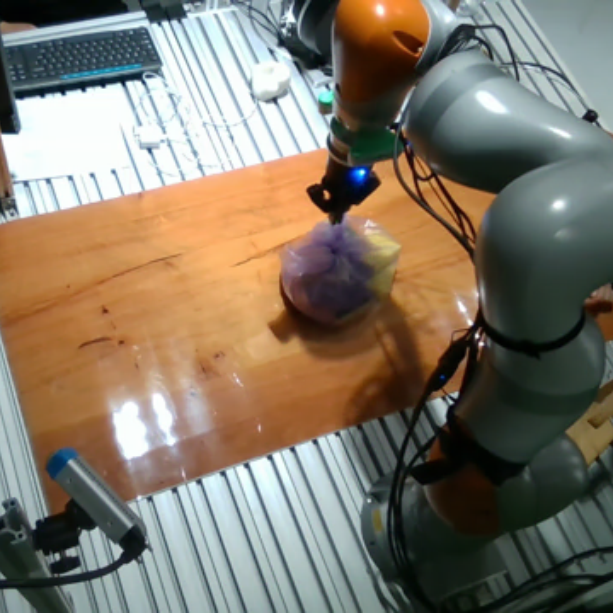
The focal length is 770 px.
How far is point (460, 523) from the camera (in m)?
0.965
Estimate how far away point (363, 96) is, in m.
1.059
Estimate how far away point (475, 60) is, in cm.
89.1
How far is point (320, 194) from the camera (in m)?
1.266
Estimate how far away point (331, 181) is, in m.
1.242
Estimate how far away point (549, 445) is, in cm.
90.4
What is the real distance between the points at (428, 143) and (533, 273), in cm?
23.1
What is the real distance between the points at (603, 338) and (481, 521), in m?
0.274
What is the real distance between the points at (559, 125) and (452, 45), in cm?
24.5
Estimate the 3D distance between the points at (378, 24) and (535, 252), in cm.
39.3
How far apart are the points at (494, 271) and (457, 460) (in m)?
0.282
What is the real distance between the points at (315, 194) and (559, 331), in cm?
54.0
